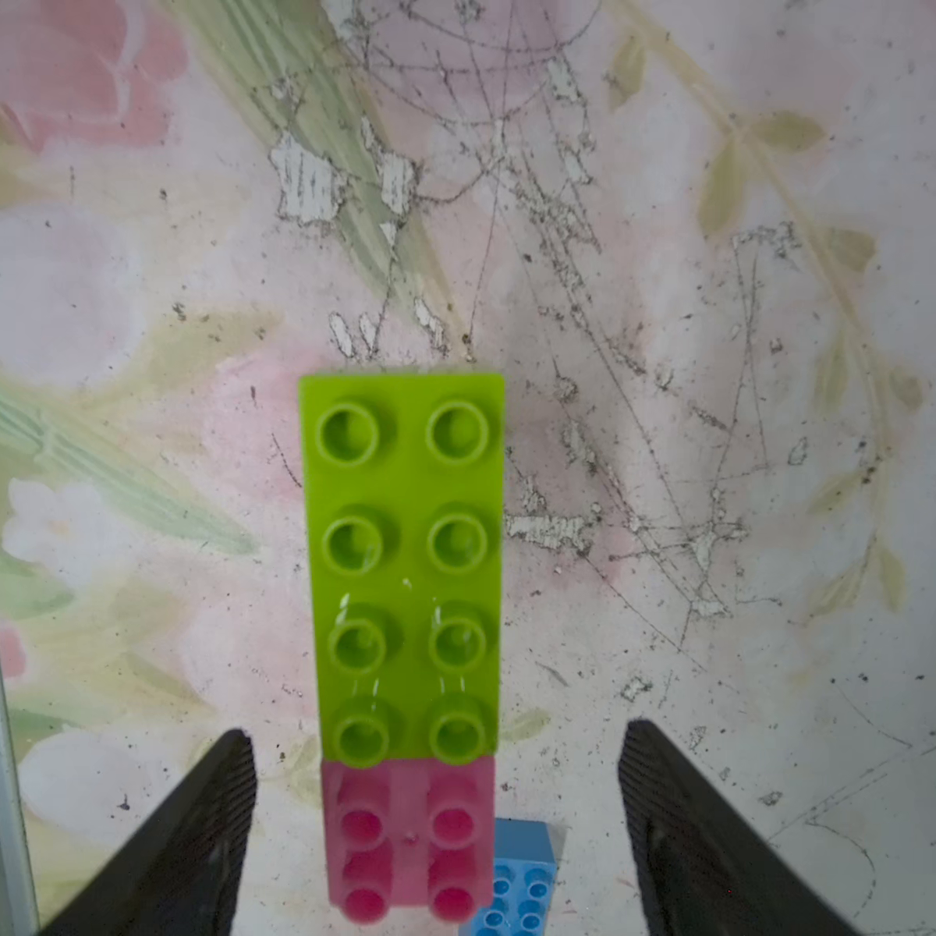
<question>How much do I need to move up or down, in my own frame, to center the gripper on the green brick located at column 401, row 434, in metres? A rough figure will do.</question>
<answer>0.05 m up.</answer>
<question>Which direction along each gripper axis, and how far, to get the fingertips on the pink brick located at column 411, row 827, in metres? A rough figure will do.</question>
<answer>0.00 m to the left, then 0.01 m down, then 0.01 m back.</answer>
<question>By how much should the gripper move forward to bring its tips level with the green brick located at column 401, row 434, in metres? A rough figure will do.</question>
<answer>0.01 m.</answer>
